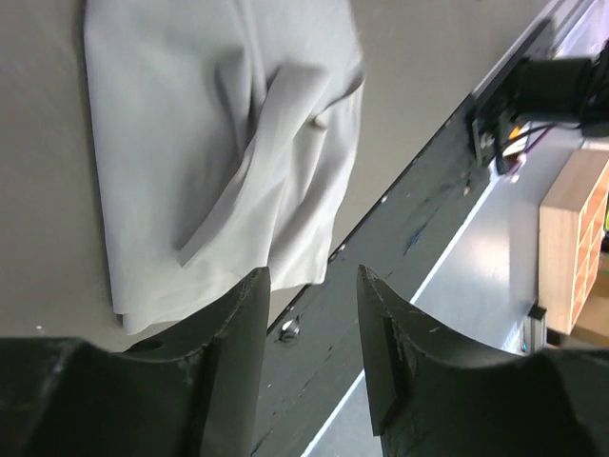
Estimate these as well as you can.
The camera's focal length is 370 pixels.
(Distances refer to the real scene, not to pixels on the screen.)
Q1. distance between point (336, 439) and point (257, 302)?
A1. 10.1 inches

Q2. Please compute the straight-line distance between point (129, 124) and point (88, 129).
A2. 0.6 inches

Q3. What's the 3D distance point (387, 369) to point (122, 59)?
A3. 5.7 inches

